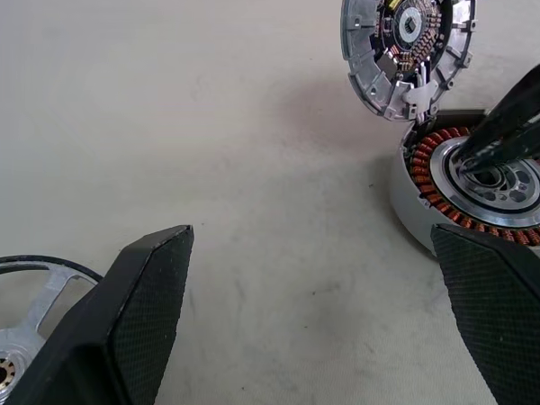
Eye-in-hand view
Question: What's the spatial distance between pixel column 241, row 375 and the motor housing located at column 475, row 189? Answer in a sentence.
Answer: Pixel column 241, row 375 and the motor housing located at column 475, row 189 sit about 14.1 cm from each other.

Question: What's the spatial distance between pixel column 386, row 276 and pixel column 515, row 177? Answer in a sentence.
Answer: Pixel column 386, row 276 and pixel column 515, row 177 sit about 8.6 cm from each other.

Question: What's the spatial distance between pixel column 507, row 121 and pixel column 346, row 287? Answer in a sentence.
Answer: Pixel column 507, row 121 and pixel column 346, row 287 sit about 10.0 cm from each other.

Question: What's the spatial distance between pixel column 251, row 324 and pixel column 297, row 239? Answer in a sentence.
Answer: Pixel column 251, row 324 and pixel column 297, row 239 sit about 4.8 cm from each other.

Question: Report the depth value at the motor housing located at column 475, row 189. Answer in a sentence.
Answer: The range from the camera to the motor housing located at column 475, row 189 is 17.5 cm.

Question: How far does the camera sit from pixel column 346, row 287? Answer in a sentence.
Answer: In camera coordinates, pixel column 346, row 287 has a depth of 16.3 cm.

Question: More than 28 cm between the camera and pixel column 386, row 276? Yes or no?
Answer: No

